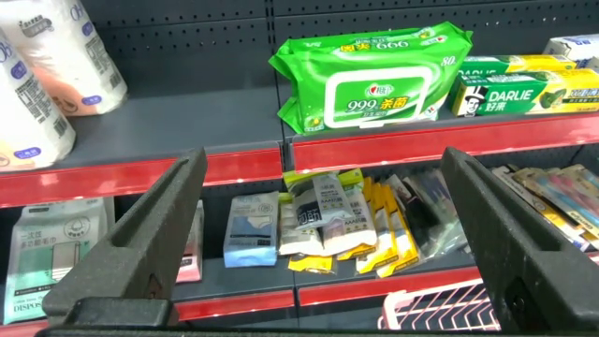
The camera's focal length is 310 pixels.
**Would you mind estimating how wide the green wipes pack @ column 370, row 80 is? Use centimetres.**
About 10.8cm.

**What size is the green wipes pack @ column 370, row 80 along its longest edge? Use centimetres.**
18.8cm, roughly.

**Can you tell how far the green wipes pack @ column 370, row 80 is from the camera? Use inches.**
Depth: 12.7in.

